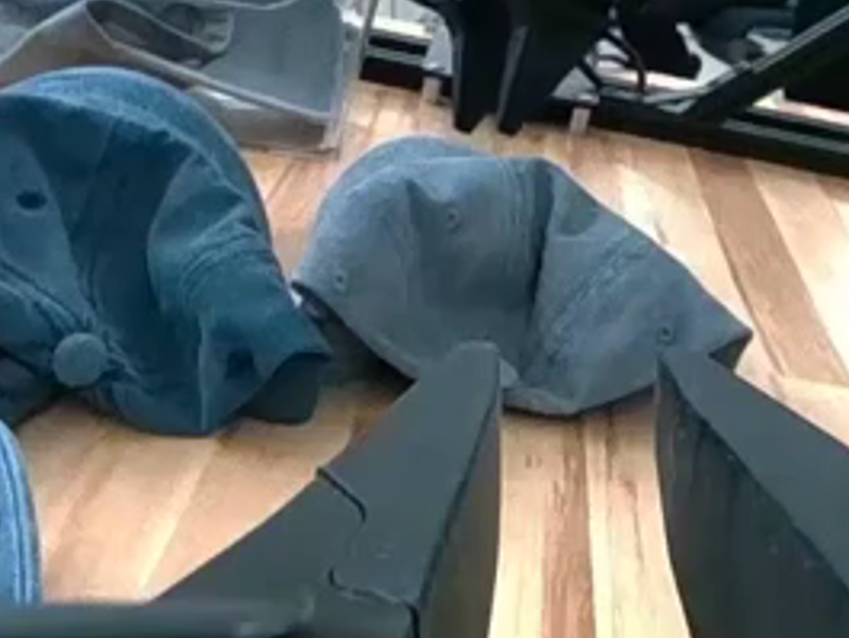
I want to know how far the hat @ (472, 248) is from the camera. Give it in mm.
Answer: 424 mm
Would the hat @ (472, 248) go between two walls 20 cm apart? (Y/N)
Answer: Y
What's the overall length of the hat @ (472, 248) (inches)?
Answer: 7.0 in
